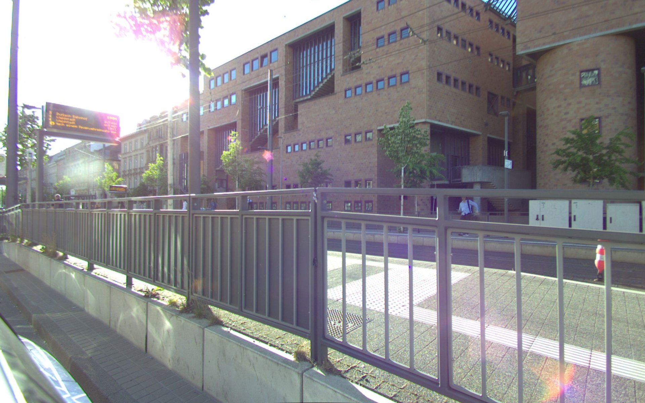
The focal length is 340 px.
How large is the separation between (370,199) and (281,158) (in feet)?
43.2

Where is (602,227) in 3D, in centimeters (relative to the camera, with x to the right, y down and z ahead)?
(910, 84, 1069)

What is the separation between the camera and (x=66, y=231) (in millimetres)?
5499

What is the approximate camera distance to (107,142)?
356 inches

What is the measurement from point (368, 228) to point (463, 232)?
4622mm

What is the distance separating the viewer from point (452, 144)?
31767 mm

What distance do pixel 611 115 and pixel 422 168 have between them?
12730 millimetres

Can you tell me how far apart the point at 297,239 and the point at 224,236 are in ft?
12.9

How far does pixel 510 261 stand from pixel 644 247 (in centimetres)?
372

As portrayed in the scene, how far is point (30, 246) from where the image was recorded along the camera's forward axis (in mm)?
7661

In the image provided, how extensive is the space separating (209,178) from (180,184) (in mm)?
5853

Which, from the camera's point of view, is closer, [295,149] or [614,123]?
[614,123]

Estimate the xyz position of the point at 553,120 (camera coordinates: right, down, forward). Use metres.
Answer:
(17.45, -5.75, 24.78)

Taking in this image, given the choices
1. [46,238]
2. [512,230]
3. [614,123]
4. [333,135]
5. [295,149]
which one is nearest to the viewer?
[46,238]

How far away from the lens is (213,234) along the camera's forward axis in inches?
650

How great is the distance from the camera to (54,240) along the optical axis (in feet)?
19.5

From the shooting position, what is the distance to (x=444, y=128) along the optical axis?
29615mm

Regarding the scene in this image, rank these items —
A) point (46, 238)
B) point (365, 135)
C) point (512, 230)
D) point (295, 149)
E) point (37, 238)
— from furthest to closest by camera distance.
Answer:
point (295, 149), point (365, 135), point (512, 230), point (37, 238), point (46, 238)

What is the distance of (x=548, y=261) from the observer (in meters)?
8.69

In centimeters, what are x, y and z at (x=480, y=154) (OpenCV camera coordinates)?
(1580, -434, 3248)

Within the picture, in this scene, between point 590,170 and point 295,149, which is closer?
point 590,170

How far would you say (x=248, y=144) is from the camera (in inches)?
1782

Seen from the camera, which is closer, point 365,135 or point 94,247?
point 94,247
